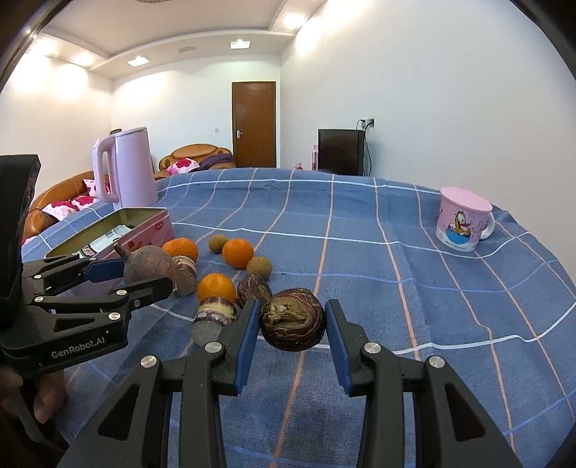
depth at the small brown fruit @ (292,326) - 0.10 m
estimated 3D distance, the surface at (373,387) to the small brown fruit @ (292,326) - 0.06 m
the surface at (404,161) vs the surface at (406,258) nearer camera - the surface at (406,258)
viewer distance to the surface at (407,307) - 0.18 m
